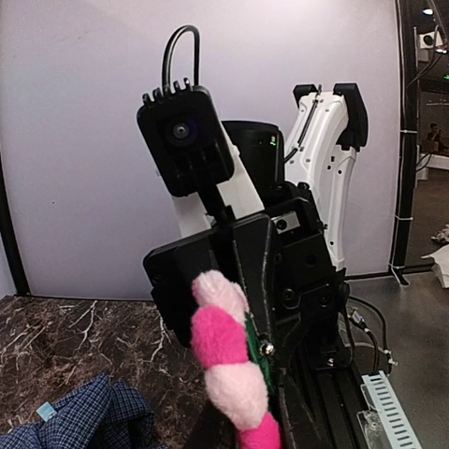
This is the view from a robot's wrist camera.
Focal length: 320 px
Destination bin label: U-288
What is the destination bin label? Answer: The destination bin label is U-288.
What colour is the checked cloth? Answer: Dark blue
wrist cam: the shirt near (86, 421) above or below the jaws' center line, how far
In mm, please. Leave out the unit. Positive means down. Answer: 213
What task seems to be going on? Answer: Robot arms seem to be handling a fluffy, bumpy item.
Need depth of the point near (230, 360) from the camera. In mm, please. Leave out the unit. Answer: 67
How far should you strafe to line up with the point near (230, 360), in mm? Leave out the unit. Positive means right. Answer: -5
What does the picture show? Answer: A black and white robot arm with a camera stands over a dark marbled surface, with a fluffy pink item at its gripper and a checked cloth at the lower left.
